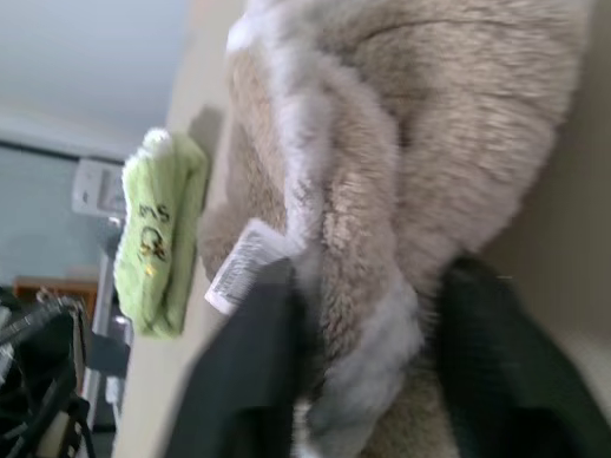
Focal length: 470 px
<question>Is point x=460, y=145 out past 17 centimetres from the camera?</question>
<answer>nope</answer>
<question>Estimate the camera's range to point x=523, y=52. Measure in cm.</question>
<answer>about 7.7 centimetres</answer>
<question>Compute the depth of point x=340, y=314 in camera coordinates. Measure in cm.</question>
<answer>about 7.2 centimetres</answer>
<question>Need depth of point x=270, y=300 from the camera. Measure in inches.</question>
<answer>about 2.7 inches</answer>
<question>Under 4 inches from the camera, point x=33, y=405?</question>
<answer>nope</answer>
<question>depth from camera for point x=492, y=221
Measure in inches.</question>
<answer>about 3.2 inches</answer>
